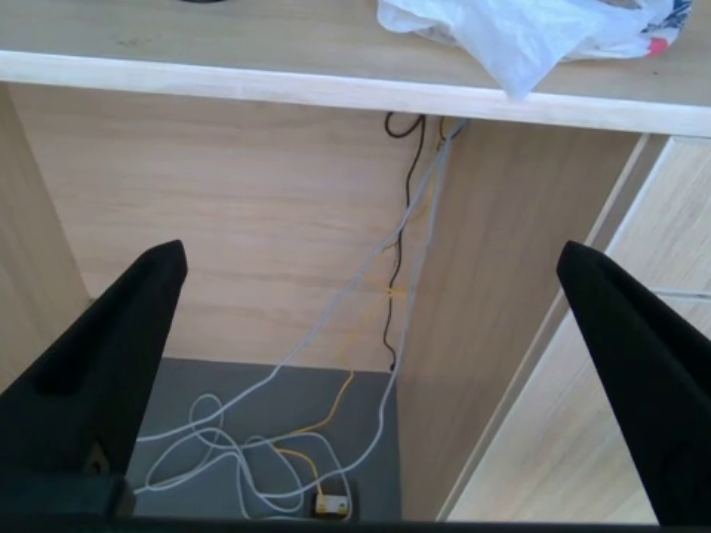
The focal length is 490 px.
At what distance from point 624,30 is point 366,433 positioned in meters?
0.99

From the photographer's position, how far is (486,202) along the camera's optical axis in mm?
639

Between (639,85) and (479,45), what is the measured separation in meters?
0.10

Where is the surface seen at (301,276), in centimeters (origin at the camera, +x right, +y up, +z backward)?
(-11.5, -2.1, -104.9)

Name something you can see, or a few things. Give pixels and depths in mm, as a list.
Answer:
- counter (163,67): 284 mm

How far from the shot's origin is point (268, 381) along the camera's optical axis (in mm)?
1205

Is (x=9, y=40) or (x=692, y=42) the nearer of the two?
(x=9, y=40)

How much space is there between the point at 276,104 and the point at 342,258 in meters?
0.34

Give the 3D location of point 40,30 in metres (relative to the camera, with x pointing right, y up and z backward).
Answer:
(-0.198, 0.149, -0.308)

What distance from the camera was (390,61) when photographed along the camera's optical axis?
30.5 centimetres

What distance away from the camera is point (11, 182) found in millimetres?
816

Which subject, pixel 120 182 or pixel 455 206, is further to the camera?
pixel 120 182

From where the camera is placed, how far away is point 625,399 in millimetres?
105

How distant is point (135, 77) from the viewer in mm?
287

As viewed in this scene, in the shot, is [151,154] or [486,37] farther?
[151,154]

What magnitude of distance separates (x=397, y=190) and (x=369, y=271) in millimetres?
204

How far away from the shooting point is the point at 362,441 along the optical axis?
1119 millimetres

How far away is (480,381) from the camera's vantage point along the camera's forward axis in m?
0.61
